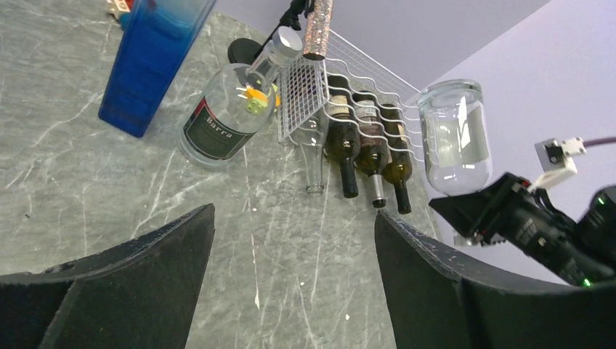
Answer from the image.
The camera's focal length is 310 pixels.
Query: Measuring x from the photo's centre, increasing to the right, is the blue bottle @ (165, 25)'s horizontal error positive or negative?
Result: negative
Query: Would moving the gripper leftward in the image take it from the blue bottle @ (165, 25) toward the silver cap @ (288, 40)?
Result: no
